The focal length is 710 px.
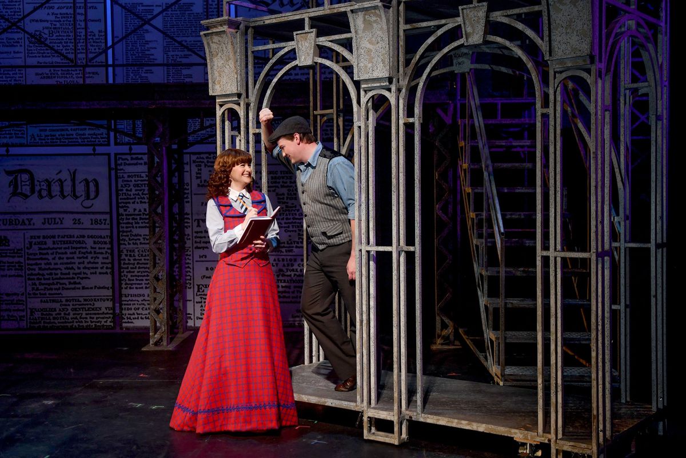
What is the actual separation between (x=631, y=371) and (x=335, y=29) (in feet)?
11.1

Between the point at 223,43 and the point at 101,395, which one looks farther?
the point at 101,395

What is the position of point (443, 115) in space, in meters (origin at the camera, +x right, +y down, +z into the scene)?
(1.18, -1.33, 8.31)

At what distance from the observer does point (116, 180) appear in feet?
31.8

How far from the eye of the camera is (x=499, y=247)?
622 cm

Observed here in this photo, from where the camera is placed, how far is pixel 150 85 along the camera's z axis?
27.0 feet

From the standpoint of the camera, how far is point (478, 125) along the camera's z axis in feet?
23.4

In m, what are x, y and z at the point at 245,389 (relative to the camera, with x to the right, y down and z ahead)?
(-0.65, 1.07, 4.75)

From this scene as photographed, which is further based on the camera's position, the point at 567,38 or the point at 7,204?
the point at 7,204

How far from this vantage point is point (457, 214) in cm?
857

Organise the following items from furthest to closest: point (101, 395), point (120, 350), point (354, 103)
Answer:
point (120, 350) > point (101, 395) > point (354, 103)

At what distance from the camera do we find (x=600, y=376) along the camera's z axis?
3.93 meters

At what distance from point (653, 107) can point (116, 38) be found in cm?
729

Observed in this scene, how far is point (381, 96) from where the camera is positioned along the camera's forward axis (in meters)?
7.52

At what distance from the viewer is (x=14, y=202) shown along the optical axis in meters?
9.76

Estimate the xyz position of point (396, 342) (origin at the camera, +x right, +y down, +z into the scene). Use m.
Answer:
(0.34, 0.73, 4.56)

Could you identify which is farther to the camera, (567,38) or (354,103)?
(354,103)

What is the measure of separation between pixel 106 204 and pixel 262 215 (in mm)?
5462

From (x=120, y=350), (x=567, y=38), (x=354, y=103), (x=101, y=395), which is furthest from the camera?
(x=120, y=350)

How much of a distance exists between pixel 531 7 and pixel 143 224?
6.92 meters

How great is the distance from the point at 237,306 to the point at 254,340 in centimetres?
26

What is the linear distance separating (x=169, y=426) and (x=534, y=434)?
261 cm

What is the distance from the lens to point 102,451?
4637 mm
